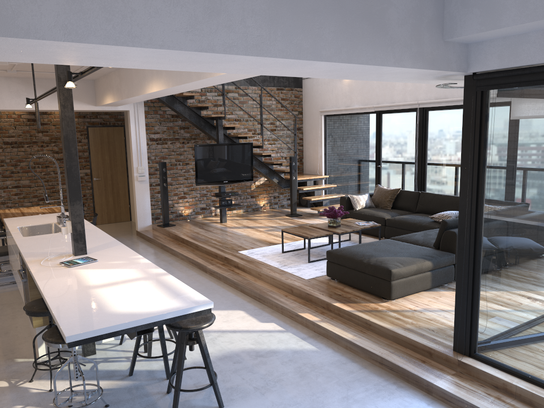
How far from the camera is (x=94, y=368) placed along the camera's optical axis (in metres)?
3.91

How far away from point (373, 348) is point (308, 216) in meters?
5.71

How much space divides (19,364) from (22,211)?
4.19m

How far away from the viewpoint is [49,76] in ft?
24.9

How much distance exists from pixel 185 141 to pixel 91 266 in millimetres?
5937

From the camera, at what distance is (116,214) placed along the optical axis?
10.5m

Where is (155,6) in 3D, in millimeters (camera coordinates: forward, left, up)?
(1968, 485, 857)

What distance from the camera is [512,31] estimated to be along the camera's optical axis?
108 inches

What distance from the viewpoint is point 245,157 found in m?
8.96

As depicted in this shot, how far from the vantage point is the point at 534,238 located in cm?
304

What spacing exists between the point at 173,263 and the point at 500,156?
504 cm

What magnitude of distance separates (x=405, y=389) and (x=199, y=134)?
7.02m

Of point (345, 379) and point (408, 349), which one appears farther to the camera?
point (408, 349)

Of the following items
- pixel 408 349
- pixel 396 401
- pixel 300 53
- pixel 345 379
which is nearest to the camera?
pixel 300 53

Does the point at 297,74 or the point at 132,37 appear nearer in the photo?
the point at 132,37

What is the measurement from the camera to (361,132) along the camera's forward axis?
9.31 meters

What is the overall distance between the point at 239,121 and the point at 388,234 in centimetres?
423

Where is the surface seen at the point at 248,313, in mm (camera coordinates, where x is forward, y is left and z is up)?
(5006, 251, -1089)

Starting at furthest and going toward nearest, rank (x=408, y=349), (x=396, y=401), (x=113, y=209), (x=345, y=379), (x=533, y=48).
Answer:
(x=113, y=209) → (x=408, y=349) → (x=345, y=379) → (x=396, y=401) → (x=533, y=48)

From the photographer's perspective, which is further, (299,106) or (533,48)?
(299,106)

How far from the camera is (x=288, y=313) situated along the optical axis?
4857mm

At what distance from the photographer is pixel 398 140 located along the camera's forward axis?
8582 mm

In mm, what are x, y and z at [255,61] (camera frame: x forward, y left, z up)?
(2403, 85, 765)
